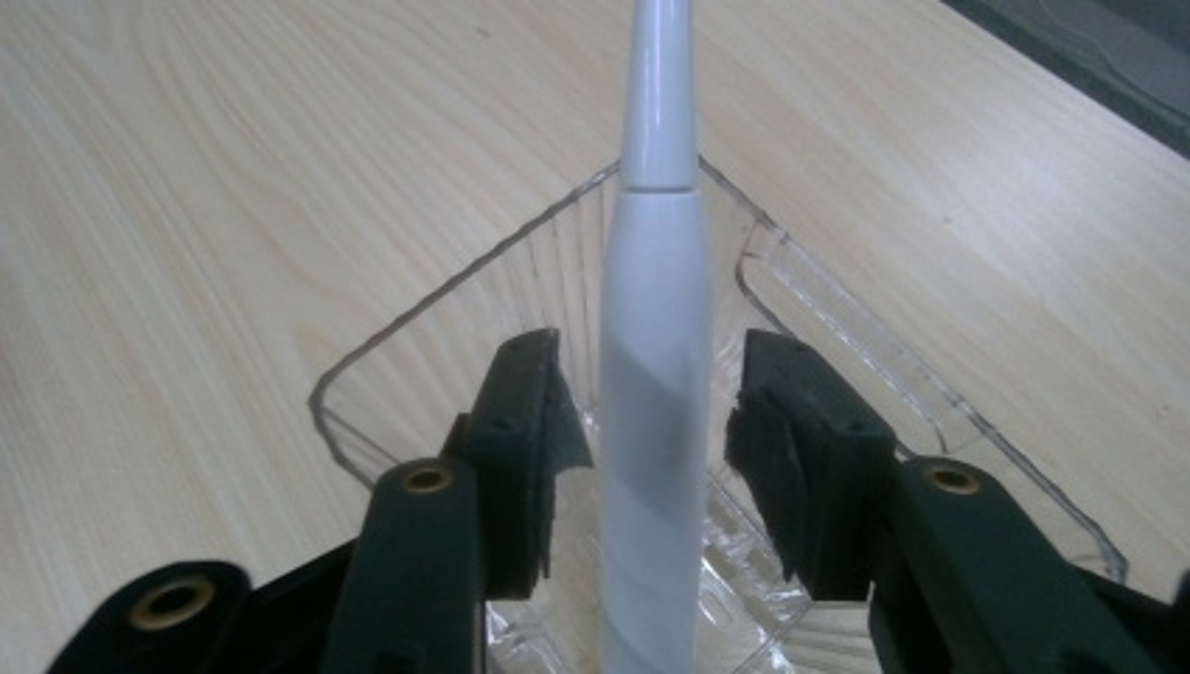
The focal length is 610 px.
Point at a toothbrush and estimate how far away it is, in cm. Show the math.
Position in the image: (655, 346)
Edges: (602, 337), (708, 337)
Size in pixels = 708 - 602 = 106 px
Real size ~ 1.8 cm
Depth = focal length * real size / size in pixels = 610 * 1.8 / 106 = 10.4 cm
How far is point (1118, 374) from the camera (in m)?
0.232
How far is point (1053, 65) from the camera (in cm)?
123.9
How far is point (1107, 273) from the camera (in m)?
0.251
